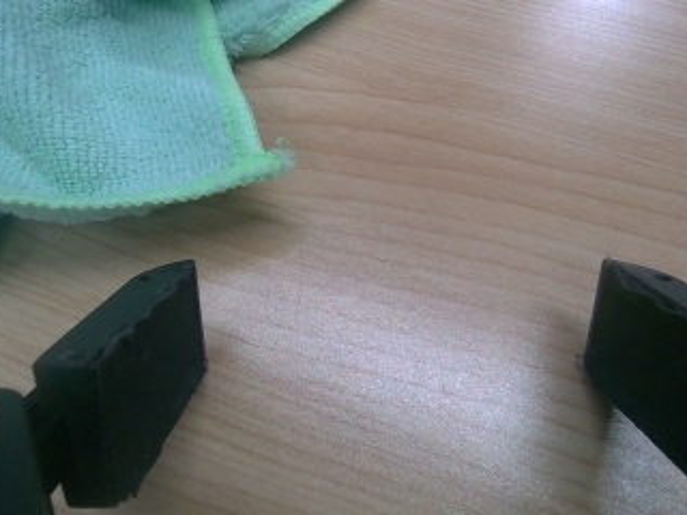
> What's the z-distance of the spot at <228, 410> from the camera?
About 10.1cm.
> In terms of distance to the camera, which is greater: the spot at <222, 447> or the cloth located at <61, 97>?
The cloth located at <61, 97>, I'd say.
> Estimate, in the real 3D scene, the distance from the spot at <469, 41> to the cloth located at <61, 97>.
About 12.2cm, straight-line.
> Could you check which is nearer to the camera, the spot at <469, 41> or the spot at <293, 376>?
Should be the spot at <293, 376>.
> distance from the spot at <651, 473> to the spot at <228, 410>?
Roughly 9.0cm.
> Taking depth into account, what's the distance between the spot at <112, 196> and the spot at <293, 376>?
My estimate is 6.2cm.
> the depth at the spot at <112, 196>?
Looks like 11.4cm.
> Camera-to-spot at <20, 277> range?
11.7cm.
